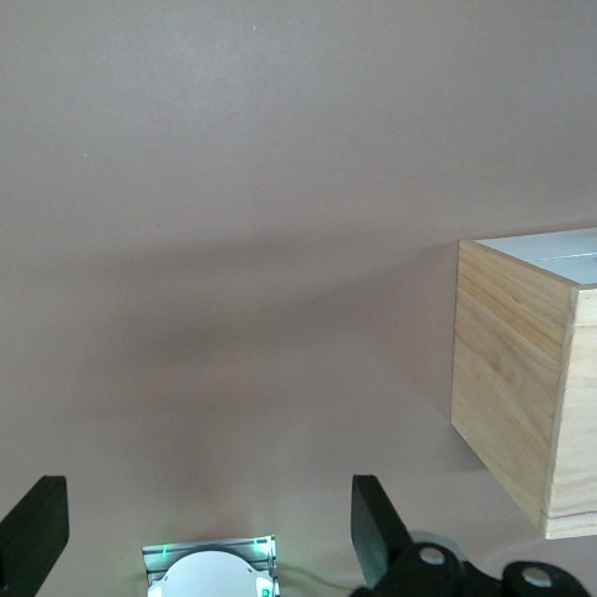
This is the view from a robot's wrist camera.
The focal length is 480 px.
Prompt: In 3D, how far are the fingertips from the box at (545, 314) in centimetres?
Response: 39.6 centimetres.

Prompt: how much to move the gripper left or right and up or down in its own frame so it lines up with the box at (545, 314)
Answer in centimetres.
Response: Right by 28.5 centimetres, up by 2.9 centimetres.

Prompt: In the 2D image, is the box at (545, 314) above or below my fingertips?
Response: Above.

